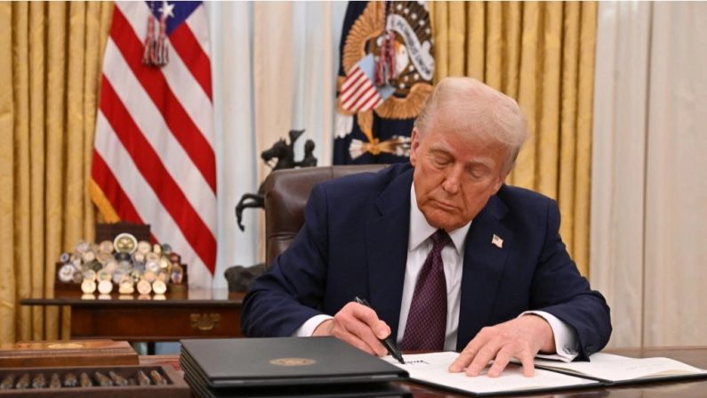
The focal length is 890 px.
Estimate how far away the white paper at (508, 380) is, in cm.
160.4
